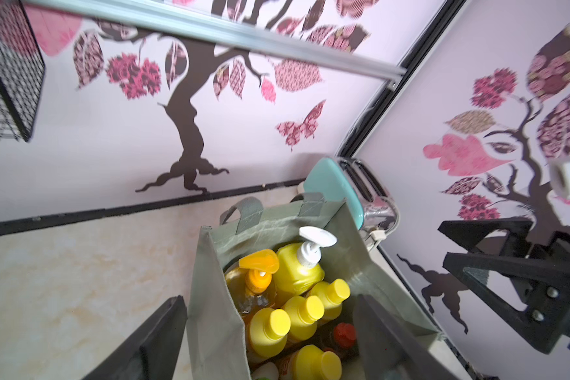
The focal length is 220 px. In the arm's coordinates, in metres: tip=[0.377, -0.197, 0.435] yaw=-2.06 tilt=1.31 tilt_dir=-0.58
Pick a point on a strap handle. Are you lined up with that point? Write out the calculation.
Strap handle: at (312, 199)
Going straight down, the gripper lands: below the image
Offset right in the image ~ 0.112 m
Offset up in the image ~ 0.203 m
Image right, in the arm's axes = (cos(yaw), sin(yaw)) = (cos(-2.06), sin(-2.06)) = (-0.470, -0.883)
Image up, in the arm's axes = (-sin(yaw), cos(yaw)) = (0.883, -0.470)
Move = offset right * image right + offset up * image up = 0.112 * (-0.470, -0.883) + 0.203 * (0.883, -0.470) = (0.127, -0.194) m
Target = tip + move = (0.377, -0.197) + (0.127, -0.194) = (0.504, -0.391) m
Length of the move = sqrt(0.127**2 + (-0.194)**2) = 0.232 m
Lined up (within 0.02 m)? 0.232 >= 0.02, so no
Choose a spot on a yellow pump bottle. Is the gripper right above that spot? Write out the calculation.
Yellow pump bottle: at (301, 272)
Going straight down, the gripper lands: below the image
Offset right in the image ~ 0.123 m
Offset up in the image ~ 0.133 m
Image right, in the arm's axes = (cos(yaw), sin(yaw)) = (cos(-2.06), sin(-2.06)) = (-0.470, -0.883)
Image up, in the arm's axes = (-sin(yaw), cos(yaw)) = (0.883, -0.470)
Move = offset right * image right + offset up * image up = 0.123 * (-0.470, -0.883) + 0.133 * (0.883, -0.470) = (0.060, -0.171) m
Target = tip + move = (0.377, -0.197) + (0.060, -0.171) = (0.437, -0.368) m
Length of the move = sqrt(0.060**2 + (-0.171)**2) = 0.181 m
Lined up (within 0.02 m)? 0.181 >= 0.02, so no
